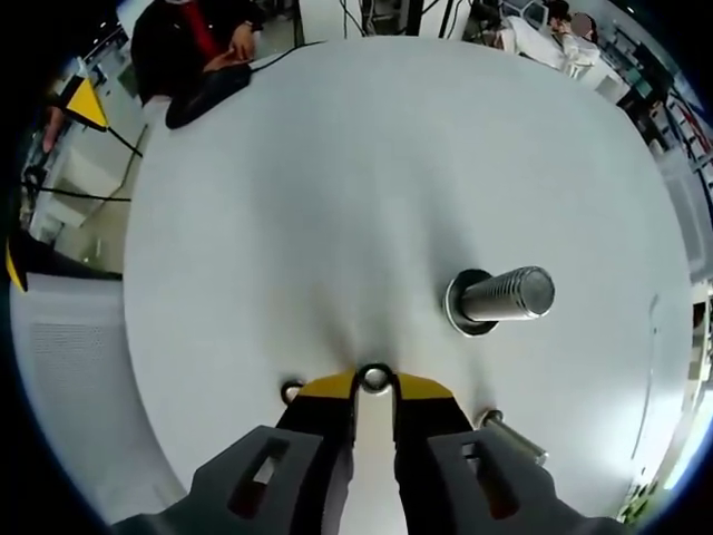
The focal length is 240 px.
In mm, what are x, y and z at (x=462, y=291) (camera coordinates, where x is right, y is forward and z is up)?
(50, 113, -9)

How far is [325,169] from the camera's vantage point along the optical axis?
0.479 ft

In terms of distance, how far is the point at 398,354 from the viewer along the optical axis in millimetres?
125

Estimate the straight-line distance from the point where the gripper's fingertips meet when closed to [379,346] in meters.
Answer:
0.022

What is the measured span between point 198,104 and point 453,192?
0.259 meters

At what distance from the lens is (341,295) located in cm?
13.1

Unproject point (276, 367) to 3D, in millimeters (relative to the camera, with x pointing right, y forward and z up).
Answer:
(-51, 123, -55)

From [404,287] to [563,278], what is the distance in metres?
0.128

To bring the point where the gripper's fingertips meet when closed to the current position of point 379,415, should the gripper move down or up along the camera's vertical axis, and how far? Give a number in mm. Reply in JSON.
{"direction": "down", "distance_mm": 20}

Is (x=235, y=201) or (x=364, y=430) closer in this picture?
(x=364, y=430)

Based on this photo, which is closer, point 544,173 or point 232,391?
point 232,391

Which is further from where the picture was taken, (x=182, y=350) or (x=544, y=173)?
(x=544, y=173)

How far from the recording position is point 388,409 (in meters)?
0.119

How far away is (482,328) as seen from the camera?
0.110 m

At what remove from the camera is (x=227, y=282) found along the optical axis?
0.132m

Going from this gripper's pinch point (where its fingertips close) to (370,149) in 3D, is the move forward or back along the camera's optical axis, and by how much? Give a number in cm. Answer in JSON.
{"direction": "forward", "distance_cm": 2.4}

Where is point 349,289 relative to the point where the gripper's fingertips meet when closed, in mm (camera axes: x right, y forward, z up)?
(-13, 6, 53)

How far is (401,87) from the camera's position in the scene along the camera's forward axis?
0.165 m

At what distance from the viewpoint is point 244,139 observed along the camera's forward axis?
0.501ft

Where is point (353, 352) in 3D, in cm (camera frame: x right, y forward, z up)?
(-0.6, 12.5, -4.4)

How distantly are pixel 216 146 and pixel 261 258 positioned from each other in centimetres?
12.0

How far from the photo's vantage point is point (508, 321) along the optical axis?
0.419ft

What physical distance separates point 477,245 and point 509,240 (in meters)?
0.028

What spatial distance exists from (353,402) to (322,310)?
0.190 feet
